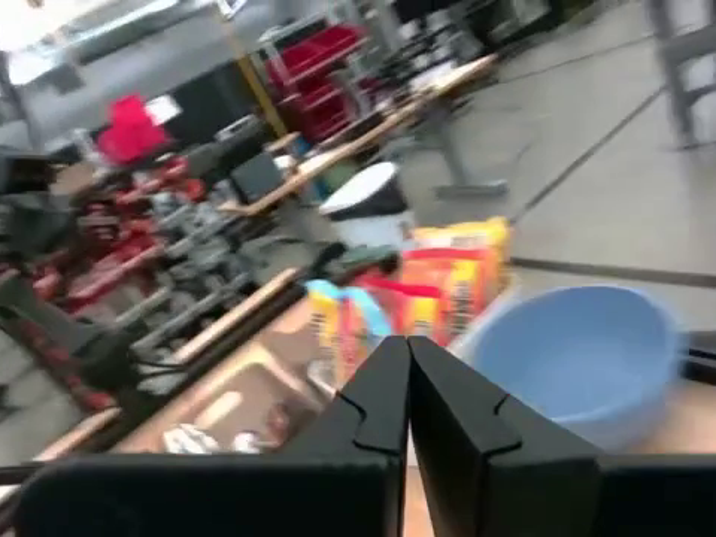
Seen from the camera, the spot at pixel (236, 476) lies at a depth of 3 centimeters.
The z-distance from the camera to the spot at pixel (519, 246) is 241 centimeters.
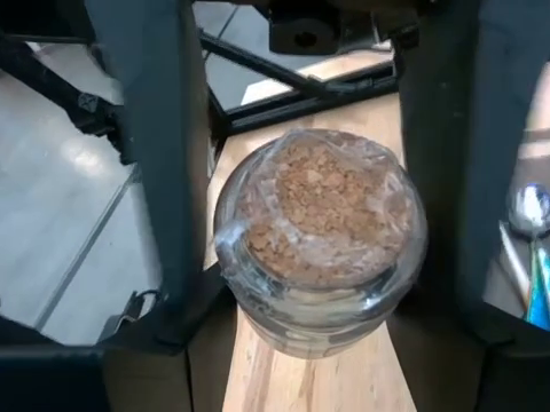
Seen from the camera, the spot at pixel (364, 244) lies at a depth of 6 centimeters.
The z-distance from the camera to the spot at pixel (374, 205) is 7 centimeters.
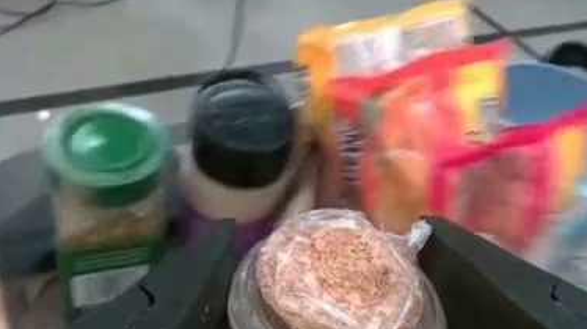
Seen from the camera, the spot at pixel (159, 206) lies at a depth of 19 centimeters.
The z-distance from the camera to the spot at pixel (341, 177) is 24 centimeters.
